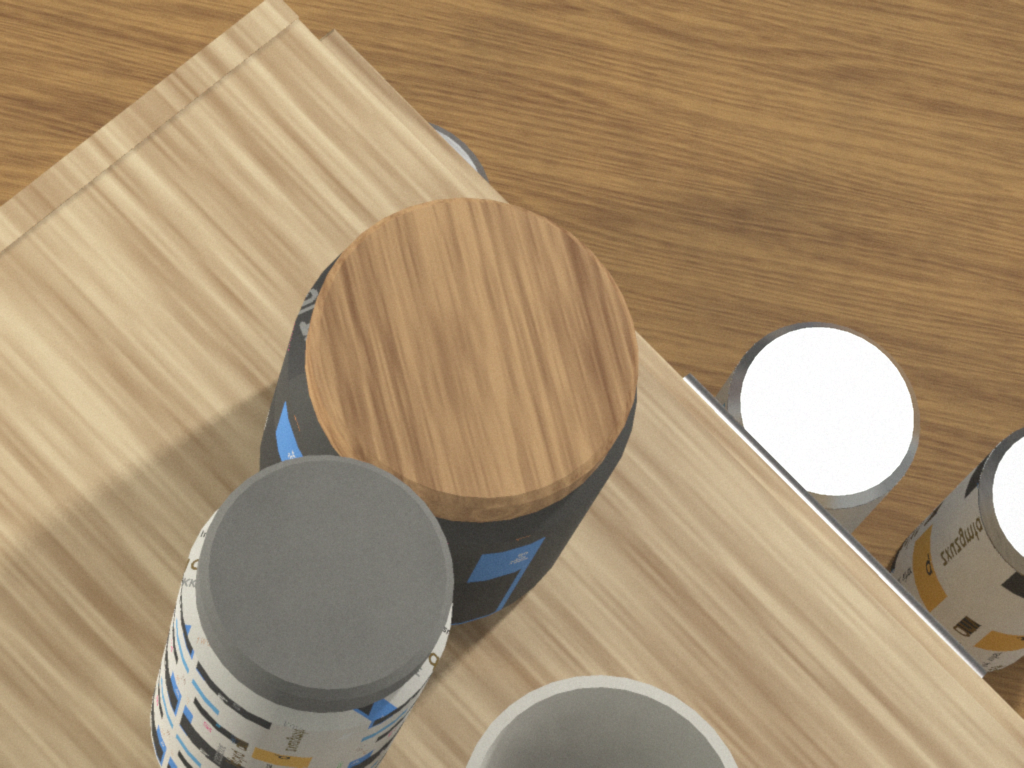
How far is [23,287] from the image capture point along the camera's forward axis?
820mm

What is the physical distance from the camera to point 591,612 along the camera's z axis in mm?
816

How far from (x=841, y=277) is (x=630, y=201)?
0.094m

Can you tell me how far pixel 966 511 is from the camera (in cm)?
110.2

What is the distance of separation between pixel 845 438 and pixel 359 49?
11.25 inches

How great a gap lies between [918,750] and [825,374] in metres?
0.304

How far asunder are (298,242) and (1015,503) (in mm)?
357

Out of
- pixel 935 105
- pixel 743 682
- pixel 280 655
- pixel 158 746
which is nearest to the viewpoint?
pixel 280 655

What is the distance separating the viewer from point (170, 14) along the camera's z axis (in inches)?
48.52

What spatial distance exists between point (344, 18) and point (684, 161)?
0.155 meters

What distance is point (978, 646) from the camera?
1155 mm

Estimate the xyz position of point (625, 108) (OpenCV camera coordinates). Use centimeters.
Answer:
(4.8, -11.6, 125.4)

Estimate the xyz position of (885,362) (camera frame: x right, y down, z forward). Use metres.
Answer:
(0.140, -0.008, 1.111)

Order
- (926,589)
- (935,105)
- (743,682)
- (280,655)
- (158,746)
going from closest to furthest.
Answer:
(280,655) → (158,746) → (743,682) → (926,589) → (935,105)

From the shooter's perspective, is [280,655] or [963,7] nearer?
[280,655]

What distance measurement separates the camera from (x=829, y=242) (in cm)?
124.9

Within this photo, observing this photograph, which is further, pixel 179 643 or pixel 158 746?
pixel 158 746

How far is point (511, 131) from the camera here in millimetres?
1241

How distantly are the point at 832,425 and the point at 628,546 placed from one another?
28.8cm

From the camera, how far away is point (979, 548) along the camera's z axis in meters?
1.095

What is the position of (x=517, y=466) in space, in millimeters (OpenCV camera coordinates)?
(1, 20, 720)

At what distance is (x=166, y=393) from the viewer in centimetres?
81.7
